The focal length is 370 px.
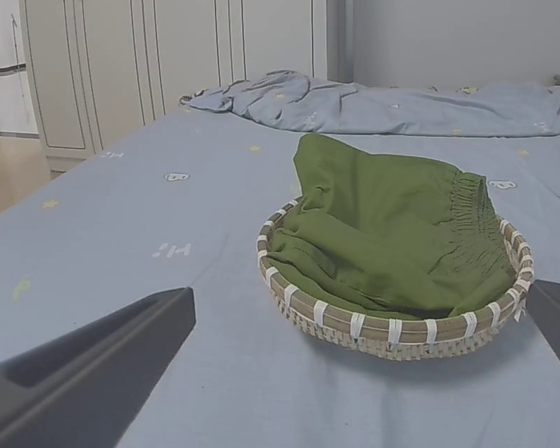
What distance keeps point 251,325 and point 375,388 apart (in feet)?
0.45

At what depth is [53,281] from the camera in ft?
1.50

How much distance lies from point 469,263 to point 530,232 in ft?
0.65

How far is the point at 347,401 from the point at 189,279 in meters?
0.24

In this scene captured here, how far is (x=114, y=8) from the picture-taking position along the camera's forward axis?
4.577 ft

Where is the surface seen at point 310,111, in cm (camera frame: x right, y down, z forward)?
(7.6, -29.4, 93.4)

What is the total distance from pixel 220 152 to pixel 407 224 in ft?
1.73

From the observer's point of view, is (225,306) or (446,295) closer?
(446,295)

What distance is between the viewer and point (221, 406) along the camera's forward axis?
0.31m

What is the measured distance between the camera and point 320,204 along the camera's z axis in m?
0.39

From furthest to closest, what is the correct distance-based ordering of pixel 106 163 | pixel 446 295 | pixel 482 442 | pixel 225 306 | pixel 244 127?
pixel 244 127
pixel 106 163
pixel 225 306
pixel 446 295
pixel 482 442

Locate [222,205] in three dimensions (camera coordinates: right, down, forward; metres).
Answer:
(-0.095, -0.029, 0.618)

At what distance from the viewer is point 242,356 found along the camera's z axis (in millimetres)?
355

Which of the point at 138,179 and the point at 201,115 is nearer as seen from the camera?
the point at 138,179

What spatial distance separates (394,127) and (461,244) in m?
0.55

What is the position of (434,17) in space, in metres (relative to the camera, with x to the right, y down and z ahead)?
(0.769, -1.021, 1.517)

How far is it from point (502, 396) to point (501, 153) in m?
0.60

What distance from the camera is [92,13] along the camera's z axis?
143.2 cm

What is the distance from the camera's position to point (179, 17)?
4.445 feet

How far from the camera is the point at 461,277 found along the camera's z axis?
33.1 centimetres

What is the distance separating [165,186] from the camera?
0.69 meters

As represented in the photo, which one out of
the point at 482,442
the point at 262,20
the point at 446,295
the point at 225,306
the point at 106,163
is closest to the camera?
the point at 482,442

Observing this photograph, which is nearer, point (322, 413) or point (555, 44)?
point (322, 413)
